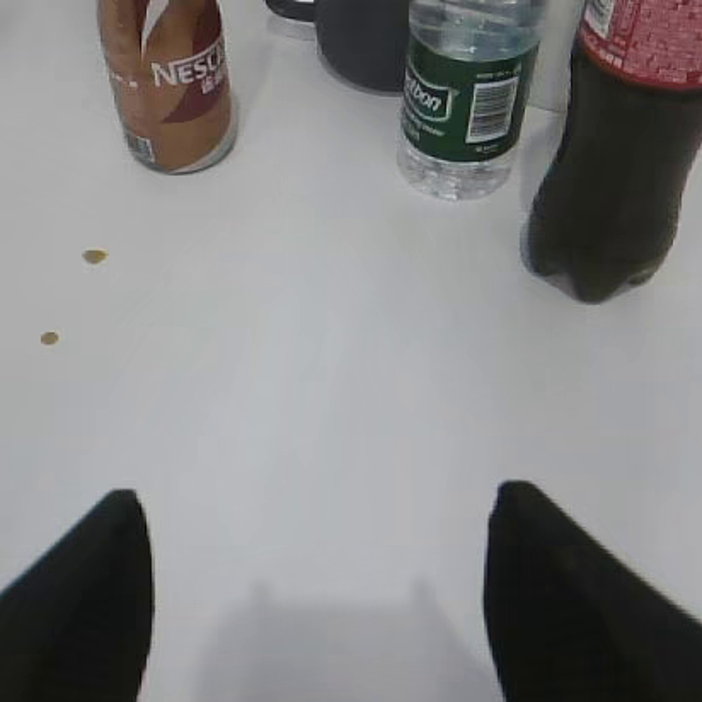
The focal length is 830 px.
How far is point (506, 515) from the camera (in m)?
0.11
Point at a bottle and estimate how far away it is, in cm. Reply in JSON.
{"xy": [472, 50], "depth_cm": 33.5}
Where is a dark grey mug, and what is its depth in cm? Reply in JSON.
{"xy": [363, 34], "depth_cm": 42.4}
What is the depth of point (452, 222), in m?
0.39
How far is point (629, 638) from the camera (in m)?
0.08
